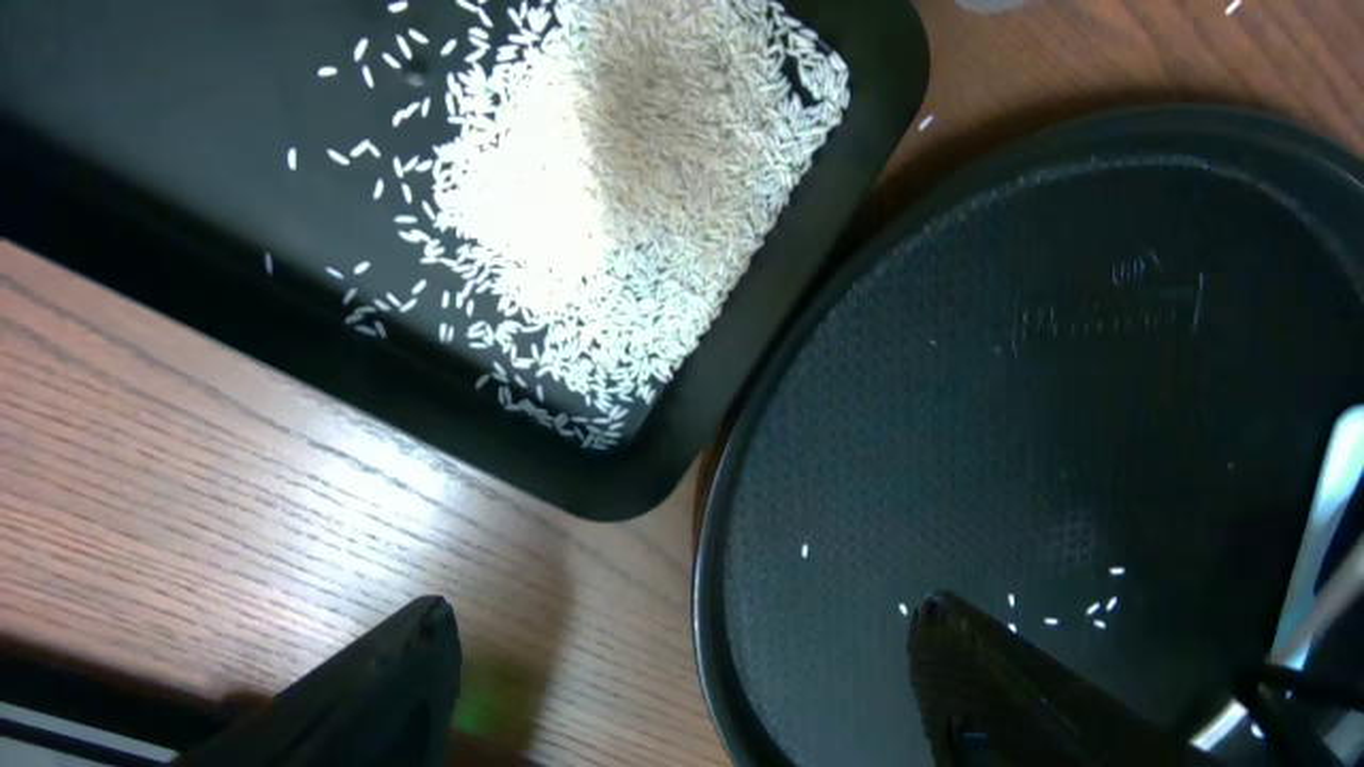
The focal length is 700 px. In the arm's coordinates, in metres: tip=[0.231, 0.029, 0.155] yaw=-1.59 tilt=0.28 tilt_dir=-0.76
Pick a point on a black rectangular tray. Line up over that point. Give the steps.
Black rectangular tray: pixel (163, 94)
Spot straight below the gripper: (599, 366)
Error right in the image: about -0.129 m
Error up in the image: about 0.089 m
Image right, in the arm's axes = (cos(yaw), sin(yaw)) = (cos(-1.59), sin(-1.59)) = (-0.019, -1.000)
Image up, in the arm's axes = (-sin(yaw), cos(yaw)) = (1.000, -0.019)
Move = error right * image right + error up * image up = -0.129 * (-0.019, -1.000) + 0.089 * (1.000, -0.019) = (0.091, 0.127) m
New position = tip + move = (0.231, 0.029) + (0.091, 0.127) = (0.322, 0.156) m
Length of the move = sqrt(0.091^2 + 0.127^2) = 0.156 m
Lined up before the move (within 0.02 m)? 0.156 >= 0.02, so no
